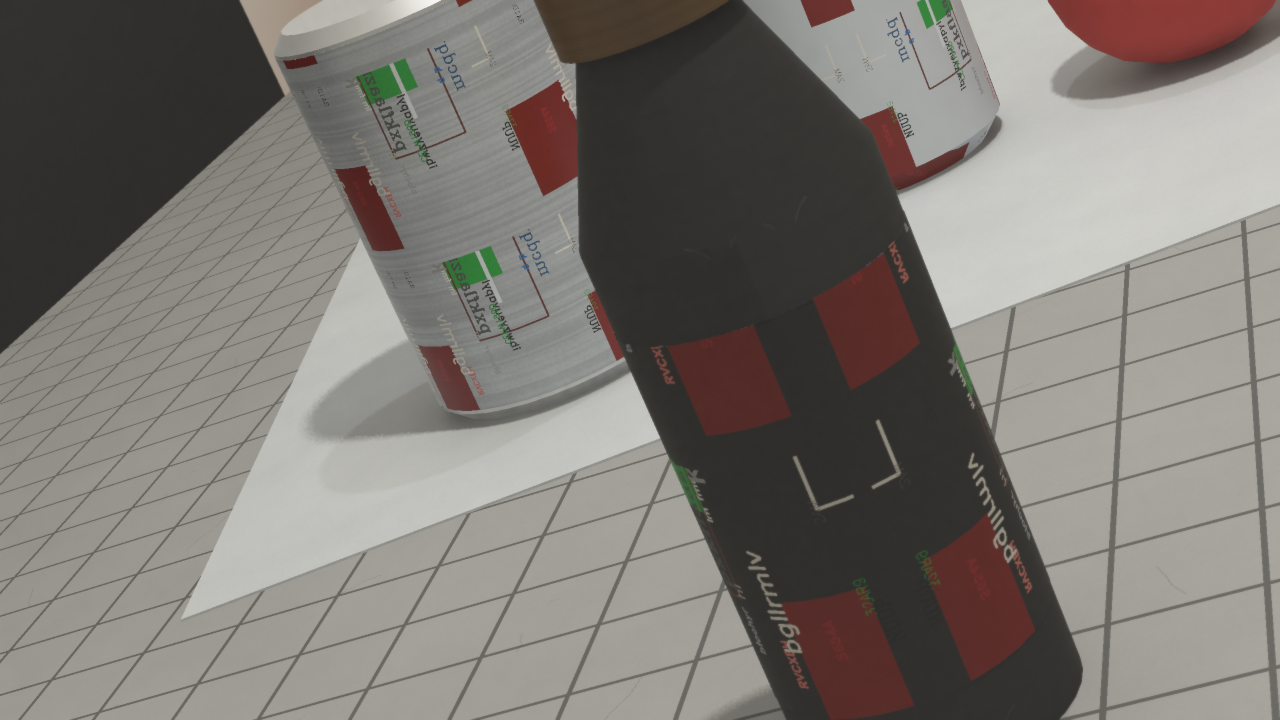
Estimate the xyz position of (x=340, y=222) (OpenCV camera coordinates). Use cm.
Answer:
(-11.4, -5.2, 92.0)

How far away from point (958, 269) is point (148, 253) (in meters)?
0.516

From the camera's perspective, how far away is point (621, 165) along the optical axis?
0.350 meters

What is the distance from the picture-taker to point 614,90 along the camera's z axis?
34.9cm

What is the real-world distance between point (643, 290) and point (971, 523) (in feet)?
0.203

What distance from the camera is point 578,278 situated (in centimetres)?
60.4

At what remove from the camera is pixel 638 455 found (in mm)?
560

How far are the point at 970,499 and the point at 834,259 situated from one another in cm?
4.5

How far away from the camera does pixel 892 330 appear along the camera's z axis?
0.355 m

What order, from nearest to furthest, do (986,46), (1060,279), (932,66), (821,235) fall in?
(821,235) → (1060,279) → (932,66) → (986,46)

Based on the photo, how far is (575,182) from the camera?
601 millimetres

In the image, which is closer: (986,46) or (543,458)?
(543,458)

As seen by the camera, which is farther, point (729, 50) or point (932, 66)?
point (932, 66)

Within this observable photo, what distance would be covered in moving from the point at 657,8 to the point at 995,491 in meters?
0.092

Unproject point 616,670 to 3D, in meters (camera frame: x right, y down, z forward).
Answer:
(-0.004, 0.059, 0.459)

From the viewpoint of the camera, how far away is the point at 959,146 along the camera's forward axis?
0.660m

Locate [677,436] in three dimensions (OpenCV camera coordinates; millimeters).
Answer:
(6, 12, 365)

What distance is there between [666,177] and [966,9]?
19.63 inches

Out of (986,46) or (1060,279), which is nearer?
(1060,279)

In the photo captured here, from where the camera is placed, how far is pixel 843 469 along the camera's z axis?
356 mm

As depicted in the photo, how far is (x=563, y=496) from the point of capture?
1.822 ft

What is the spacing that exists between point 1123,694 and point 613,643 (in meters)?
0.124

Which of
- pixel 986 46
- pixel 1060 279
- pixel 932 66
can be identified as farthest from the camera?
pixel 986 46
